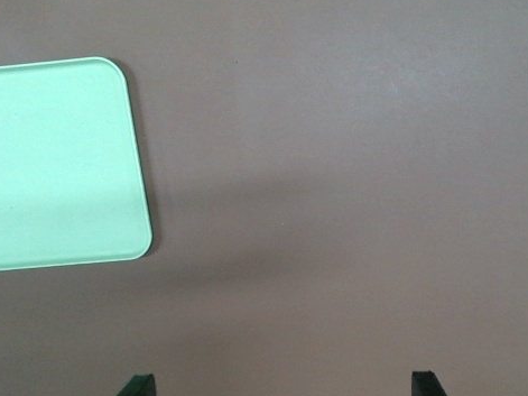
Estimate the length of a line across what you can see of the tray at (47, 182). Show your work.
Real size ~ 27.0 cm
Edge pixels: (35, 63), (52, 265)
Size in pixels = sqrt((52 - 35)**2 + (265 - 63)**2) = 203 px
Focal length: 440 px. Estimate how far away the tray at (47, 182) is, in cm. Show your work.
Depth = focal length * real size / size in pixels = 440 * 27.0 / 203 = 58.5 cm
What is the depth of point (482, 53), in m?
0.537
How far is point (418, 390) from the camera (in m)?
0.137
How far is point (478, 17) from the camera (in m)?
0.528
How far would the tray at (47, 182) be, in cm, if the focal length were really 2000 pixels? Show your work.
Depth = focal length * real size / size in pixels = 2000 * 27.0 / 203 = 266.0 cm
